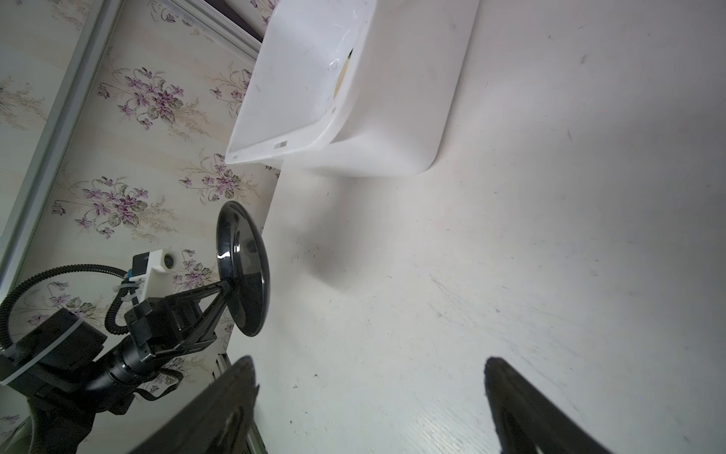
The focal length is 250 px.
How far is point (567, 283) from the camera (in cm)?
17.8
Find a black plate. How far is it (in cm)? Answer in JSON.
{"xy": [243, 265], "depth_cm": 32.2}
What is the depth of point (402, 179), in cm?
32.3
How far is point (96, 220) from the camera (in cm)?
51.8
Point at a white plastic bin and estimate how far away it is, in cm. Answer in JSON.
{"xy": [366, 129], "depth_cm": 21.4}
